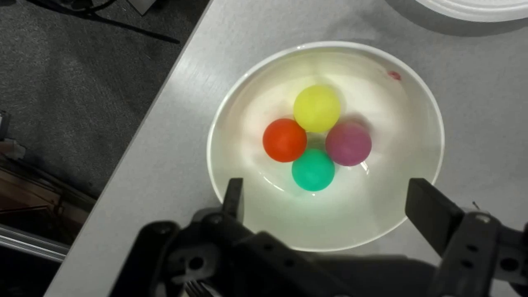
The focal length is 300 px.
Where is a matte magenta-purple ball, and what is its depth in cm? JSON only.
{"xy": [349, 144], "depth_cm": 25.7}
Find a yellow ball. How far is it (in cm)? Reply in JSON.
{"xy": [317, 109], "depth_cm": 24.5}
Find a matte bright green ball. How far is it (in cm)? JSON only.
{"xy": [314, 170], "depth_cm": 26.8}
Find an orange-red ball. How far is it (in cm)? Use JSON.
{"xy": [284, 140], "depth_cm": 25.9}
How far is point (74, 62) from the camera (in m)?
1.056
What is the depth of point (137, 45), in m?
1.023
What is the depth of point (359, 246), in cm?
36.1
